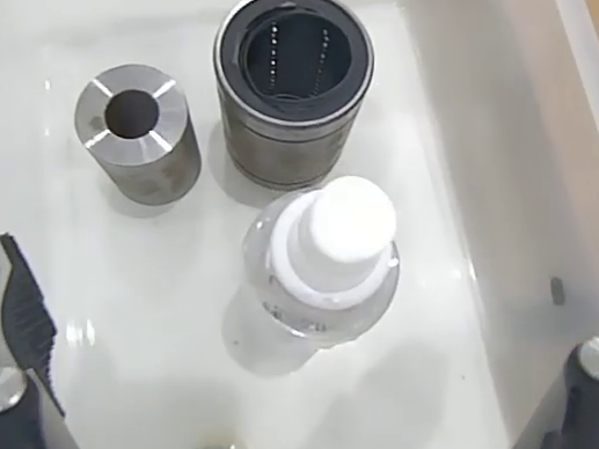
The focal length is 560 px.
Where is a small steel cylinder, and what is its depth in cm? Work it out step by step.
Pixel: (132, 118)
Opposite edges: (103, 73), (184, 194)
Size in pixels = sqrt((184 - 103)^2 + (194 - 73)^2) = 146 px
True size: about 5.5 cm
Depth = focal length * true size / size in pixels = 560 * 5.5 / 146 = 21.1 cm
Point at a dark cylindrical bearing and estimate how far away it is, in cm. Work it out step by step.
Pixel: (292, 58)
Opposite edges: (215, 57), (355, 115)
Size in pixels = sqrt((355 - 215)^2 + (115 - 57)^2) = 152 px
True size: about 4.9 cm
Depth = focal length * true size / size in pixels = 560 * 4.9 / 152 = 18.1 cm
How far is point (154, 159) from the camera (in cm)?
18.5
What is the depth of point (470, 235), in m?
0.236
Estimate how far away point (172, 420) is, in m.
0.209
